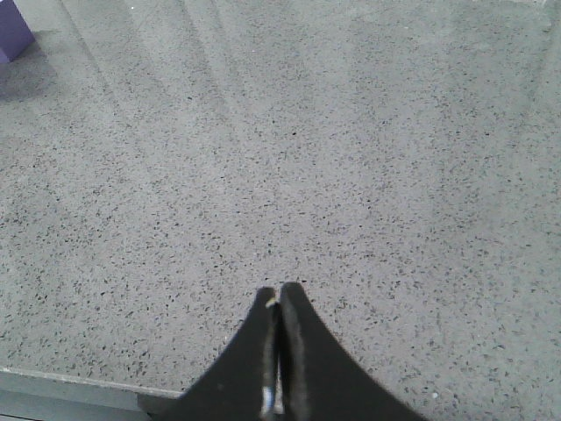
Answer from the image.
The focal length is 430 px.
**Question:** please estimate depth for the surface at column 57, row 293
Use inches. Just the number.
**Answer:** 11.4

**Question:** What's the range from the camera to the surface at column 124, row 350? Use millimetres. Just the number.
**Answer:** 254

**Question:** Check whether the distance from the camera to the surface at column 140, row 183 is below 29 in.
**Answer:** yep

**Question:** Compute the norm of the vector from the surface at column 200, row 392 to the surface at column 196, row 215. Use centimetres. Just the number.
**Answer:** 25.6

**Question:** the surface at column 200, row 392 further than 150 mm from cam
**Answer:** nope

